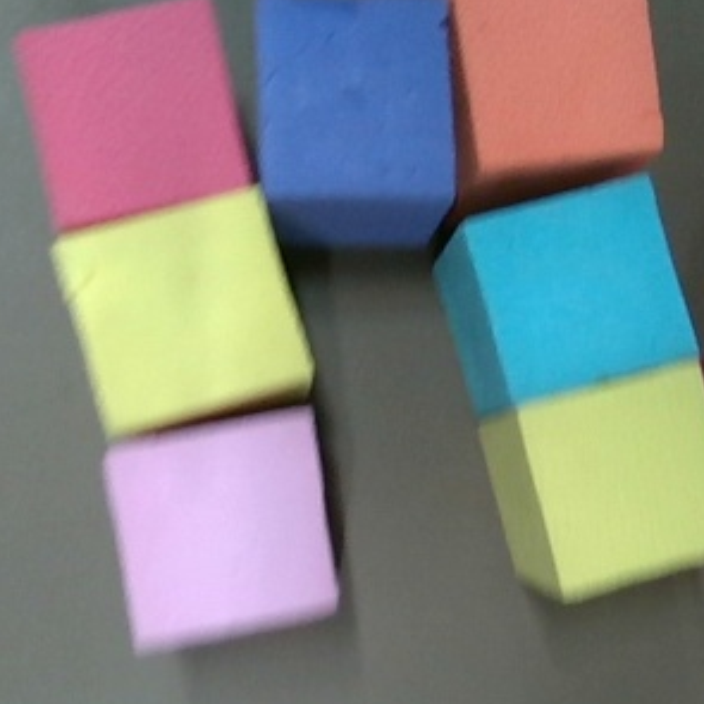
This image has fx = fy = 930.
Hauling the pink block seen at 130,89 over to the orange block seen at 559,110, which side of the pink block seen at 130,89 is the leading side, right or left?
right
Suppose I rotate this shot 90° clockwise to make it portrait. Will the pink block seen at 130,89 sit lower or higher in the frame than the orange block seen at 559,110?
higher
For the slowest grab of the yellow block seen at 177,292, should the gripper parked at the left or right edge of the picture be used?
right
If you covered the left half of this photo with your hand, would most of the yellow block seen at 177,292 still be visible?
no
